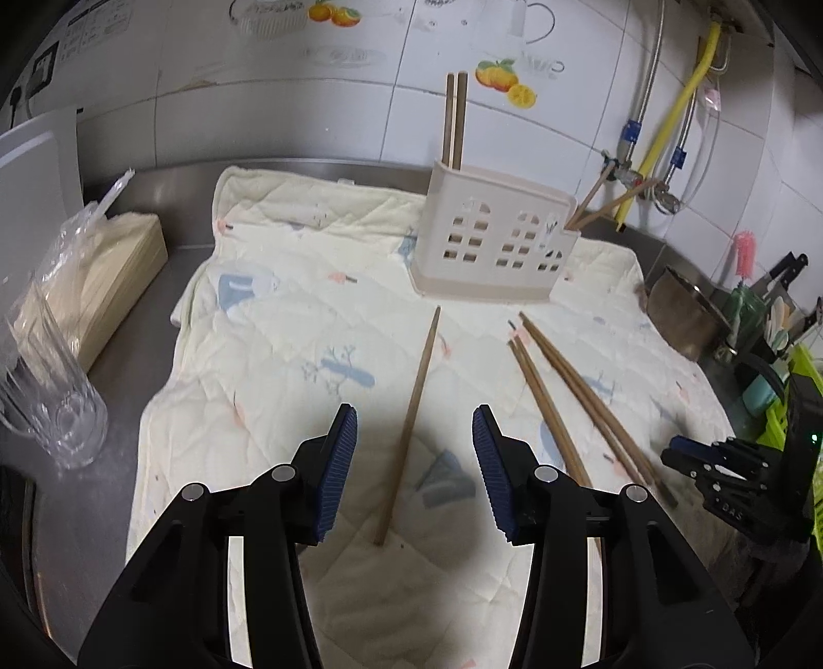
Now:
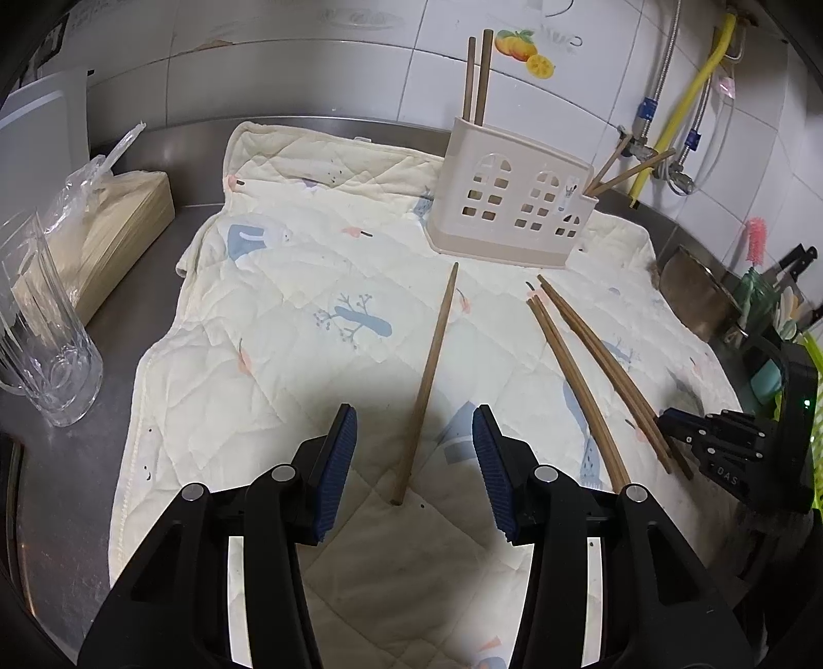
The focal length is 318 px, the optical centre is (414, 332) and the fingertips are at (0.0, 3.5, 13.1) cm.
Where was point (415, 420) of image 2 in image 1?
[396, 467]
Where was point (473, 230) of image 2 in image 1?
[454, 272]
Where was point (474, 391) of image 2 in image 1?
[453, 437]
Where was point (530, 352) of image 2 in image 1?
[509, 395]
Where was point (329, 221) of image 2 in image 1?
[316, 266]
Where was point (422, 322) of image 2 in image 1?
[403, 371]
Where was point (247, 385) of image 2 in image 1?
[242, 437]
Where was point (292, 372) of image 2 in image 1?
[283, 425]
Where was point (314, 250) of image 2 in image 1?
[300, 299]
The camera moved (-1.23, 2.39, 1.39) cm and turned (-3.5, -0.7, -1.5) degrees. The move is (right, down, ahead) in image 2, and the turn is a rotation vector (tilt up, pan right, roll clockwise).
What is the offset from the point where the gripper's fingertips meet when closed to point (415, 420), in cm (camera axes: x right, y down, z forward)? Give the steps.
In image 1: (396, 467)
Lens distortion: too large to triangulate
Estimated depth ~ 18.6 cm
Right of the camera ~ 0.0 cm
Down from the camera ~ 5.3 cm
From the fingertips = (right, down, depth) - fingertips = (0.0, 5.3, 18.6) - (0.0, 3.5, 13.1) = (0.0, 1.8, 5.5) cm
Between the fingers? no
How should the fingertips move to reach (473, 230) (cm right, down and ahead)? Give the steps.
In image 1: (454, 272)
Lens distortion: too large to triangulate
Estimated depth ~ 31.9 cm
Right of the camera ~ 6.2 cm
Down from the camera ~ -10.8 cm
From the fingertips = (right, down, depth) - fingertips = (6.2, -10.8, 31.9) - (0.0, 3.5, 13.1) = (6.2, -14.3, 18.8) cm
Between the fingers? no
